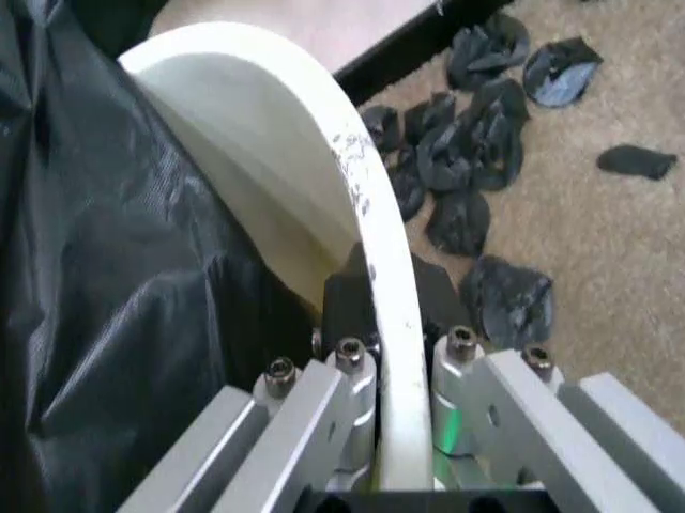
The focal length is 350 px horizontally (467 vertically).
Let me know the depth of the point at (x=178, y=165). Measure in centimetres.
15.9 centimetres
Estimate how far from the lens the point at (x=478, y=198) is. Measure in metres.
0.363 metres
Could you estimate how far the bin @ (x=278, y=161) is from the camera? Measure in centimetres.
17.5 centimetres
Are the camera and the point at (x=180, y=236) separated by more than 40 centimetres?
no
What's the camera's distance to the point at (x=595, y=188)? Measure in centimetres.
31.9 centimetres
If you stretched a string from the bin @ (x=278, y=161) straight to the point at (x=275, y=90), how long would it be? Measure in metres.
0.040 metres
